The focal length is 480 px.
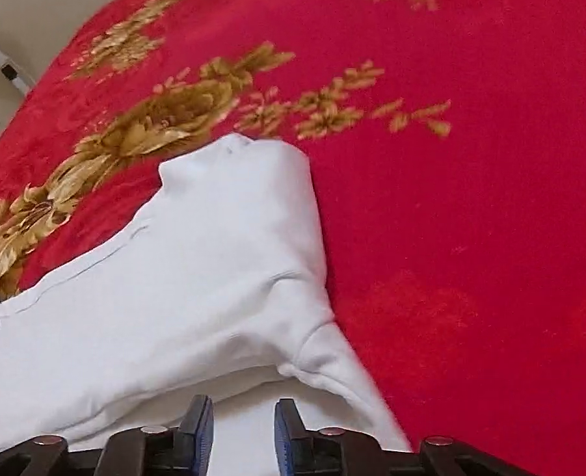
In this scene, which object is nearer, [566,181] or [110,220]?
[566,181]

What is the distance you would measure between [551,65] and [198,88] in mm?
375

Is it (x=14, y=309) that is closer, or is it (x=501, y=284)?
(x=501, y=284)

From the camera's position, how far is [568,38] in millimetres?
333

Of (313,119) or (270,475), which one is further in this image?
(313,119)

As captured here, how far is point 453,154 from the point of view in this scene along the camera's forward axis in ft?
0.969

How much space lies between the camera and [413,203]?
0.282m

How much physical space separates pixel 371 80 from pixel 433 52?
0.202 ft

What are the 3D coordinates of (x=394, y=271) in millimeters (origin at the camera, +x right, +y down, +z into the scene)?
(54, 17, 256)

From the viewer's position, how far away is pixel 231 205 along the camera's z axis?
289 millimetres

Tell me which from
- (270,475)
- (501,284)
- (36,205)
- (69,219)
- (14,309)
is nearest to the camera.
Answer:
(270,475)

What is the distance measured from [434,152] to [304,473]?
0.835ft

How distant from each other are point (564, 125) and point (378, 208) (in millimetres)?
137

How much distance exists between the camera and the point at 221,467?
0.205 m

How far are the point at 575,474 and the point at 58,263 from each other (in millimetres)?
428

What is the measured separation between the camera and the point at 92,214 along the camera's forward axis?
1.451ft

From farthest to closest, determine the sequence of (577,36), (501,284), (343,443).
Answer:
(577,36) → (501,284) → (343,443)

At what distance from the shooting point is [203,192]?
1.059ft

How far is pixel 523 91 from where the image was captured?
12.19 inches

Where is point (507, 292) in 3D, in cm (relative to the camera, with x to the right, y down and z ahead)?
(10.4, 2.4, 21.9)

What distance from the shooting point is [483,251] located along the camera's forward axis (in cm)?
24.0

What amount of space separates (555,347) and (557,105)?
180 mm

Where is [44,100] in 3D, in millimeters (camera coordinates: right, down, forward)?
(-504, -300, 892)
